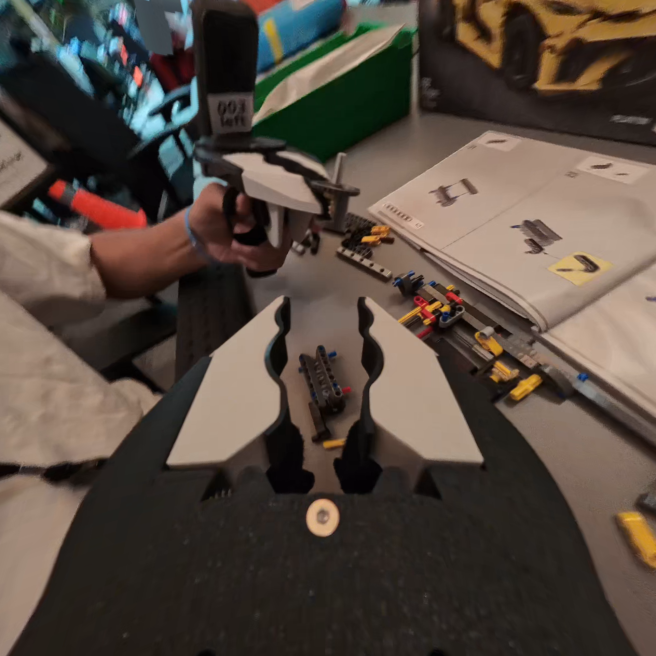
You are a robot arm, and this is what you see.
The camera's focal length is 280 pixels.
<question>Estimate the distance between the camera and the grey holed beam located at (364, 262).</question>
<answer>It's 12.5 in away.</answer>
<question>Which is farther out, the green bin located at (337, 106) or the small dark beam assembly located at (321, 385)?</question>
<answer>I'd go with the green bin.</answer>
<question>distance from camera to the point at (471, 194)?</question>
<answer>12.7 in, roughly.</answer>
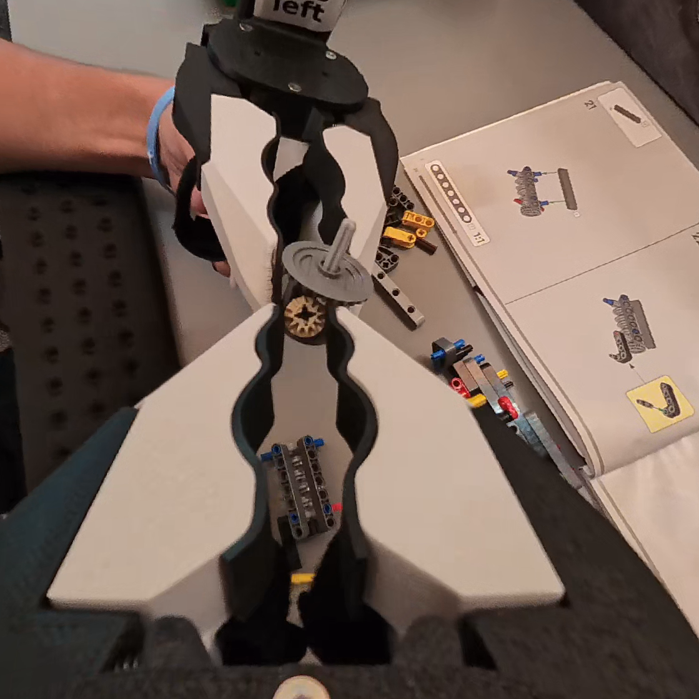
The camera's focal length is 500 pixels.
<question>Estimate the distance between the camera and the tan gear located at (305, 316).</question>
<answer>It's 6.0 in away.</answer>
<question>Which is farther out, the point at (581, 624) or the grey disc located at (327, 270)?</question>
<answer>I'd go with the grey disc located at (327, 270).</answer>
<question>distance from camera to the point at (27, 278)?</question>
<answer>12.4 in, roughly.</answer>
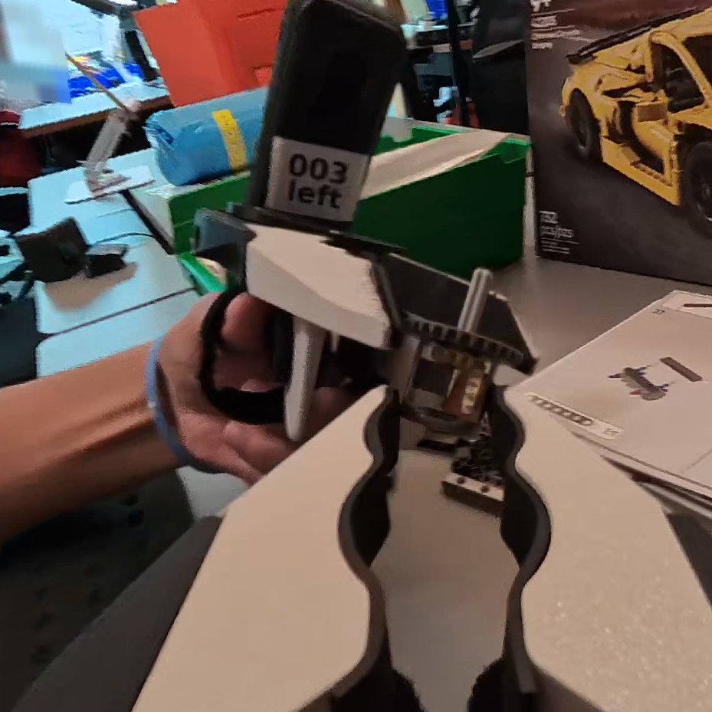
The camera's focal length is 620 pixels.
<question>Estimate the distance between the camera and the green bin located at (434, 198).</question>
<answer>It's 20.8 in away.</answer>
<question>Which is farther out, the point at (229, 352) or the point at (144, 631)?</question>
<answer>I'd go with the point at (229, 352).</answer>
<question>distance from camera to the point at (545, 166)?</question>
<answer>21.7 in, roughly.</answer>
